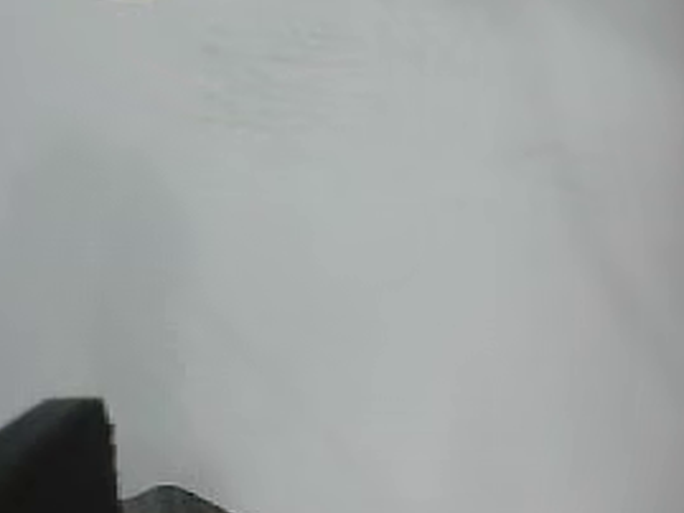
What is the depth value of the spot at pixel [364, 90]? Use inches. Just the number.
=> 15.5
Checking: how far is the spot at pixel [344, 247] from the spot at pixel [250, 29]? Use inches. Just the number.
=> 3.0
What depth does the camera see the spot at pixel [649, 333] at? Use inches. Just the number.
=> 13.3
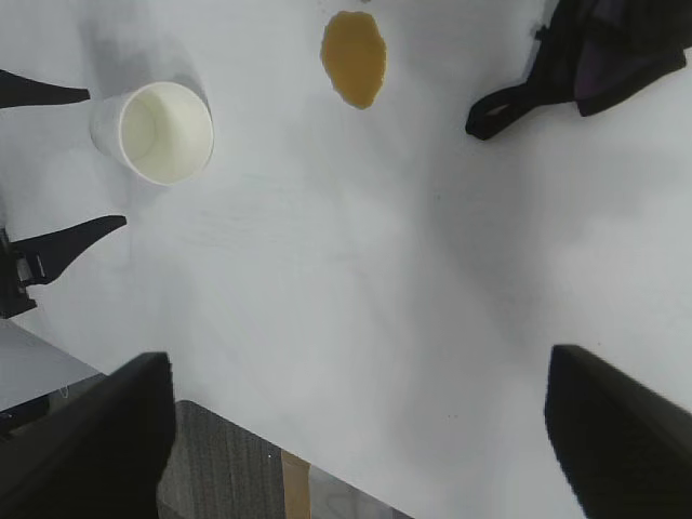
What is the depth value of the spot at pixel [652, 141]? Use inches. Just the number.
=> 9.5
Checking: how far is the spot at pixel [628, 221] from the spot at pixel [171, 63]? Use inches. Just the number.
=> 13.4
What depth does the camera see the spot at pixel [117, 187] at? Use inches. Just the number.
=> 19.8
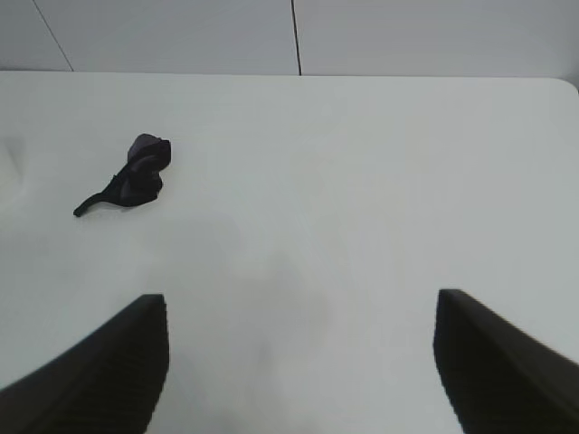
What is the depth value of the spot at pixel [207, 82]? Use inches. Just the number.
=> 28.3
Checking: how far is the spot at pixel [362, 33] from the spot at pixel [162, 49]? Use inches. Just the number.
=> 11.8
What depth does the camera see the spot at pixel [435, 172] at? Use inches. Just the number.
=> 21.3
